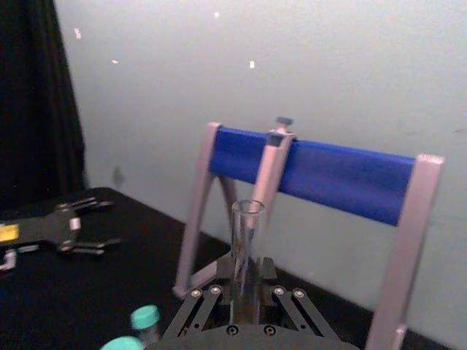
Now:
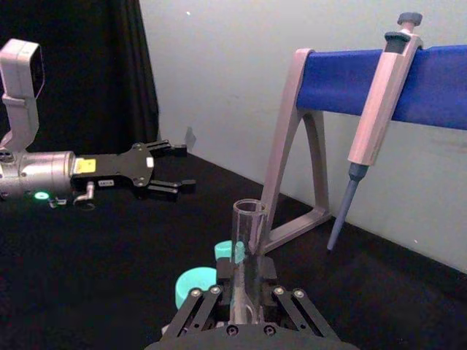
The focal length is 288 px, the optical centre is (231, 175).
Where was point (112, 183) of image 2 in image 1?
[35, 248]
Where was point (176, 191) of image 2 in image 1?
[100, 252]
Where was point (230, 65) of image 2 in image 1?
[155, 115]
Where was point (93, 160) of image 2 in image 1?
[15, 226]
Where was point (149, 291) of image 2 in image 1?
out of view
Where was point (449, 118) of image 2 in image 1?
[314, 195]
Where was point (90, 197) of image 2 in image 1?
[10, 266]
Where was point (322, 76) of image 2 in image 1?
[228, 149]
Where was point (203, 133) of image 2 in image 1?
[131, 173]
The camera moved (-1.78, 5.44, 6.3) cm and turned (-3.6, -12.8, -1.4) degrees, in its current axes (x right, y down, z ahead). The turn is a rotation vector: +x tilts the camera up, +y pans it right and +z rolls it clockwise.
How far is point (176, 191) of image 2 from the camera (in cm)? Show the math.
Same point in image 1: (100, 252)
Lens distortion: small
Without the rotation = (100, 252) rotated by (3.6, 12.8, 1.4) degrees = (171, 226)
Parallax in y = 226 − 191 = 35 px
Pixels from centre = 226 − 175 = 51 px
Depth = (focal length × move down − pixels from centre × move ahead) / parallax = (288 × 5.44 − 51 × 6.3) / 35 = (1566.72 − 321.3) / 35 = 1245.42 / 35 = 35.6 cm
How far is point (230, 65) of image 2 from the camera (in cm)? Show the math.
Same point in image 1: (155, 115)
Lens distortion: small
Without the rotation = (155, 115) rotated by (3.6, 12.8, 1.4) degrees = (222, 97)
Parallax in y = 97 − 65 = 32 px
Pixels from centre = 97 − 175 = -78 px
Depth = (focal length × move down − pixels from centre × move ahead) / parallax = (288 × 5.44 − (-78) × 6.3) / 32 = (1566.72 − (-491.4)) / 32 = 2058.12 / 32 = 64.3 cm
